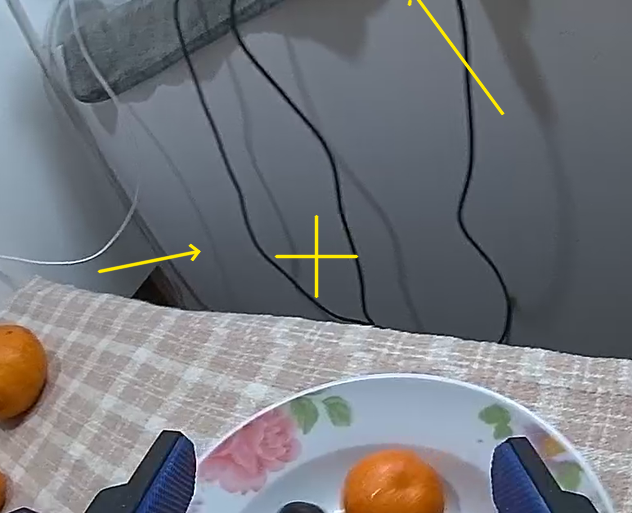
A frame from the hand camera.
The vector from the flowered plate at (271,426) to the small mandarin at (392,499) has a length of 7cm.
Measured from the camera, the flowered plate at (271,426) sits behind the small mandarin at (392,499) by 5cm.
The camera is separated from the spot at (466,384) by 18cm.
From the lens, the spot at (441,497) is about 16cm away.
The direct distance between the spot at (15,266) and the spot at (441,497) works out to 51cm.
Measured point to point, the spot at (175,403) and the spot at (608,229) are 34cm apart.
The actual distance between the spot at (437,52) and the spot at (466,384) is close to 24cm.
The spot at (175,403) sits 28cm from the camera.
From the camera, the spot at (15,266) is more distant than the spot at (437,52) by 17cm.
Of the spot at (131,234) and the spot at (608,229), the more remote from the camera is the spot at (131,234).
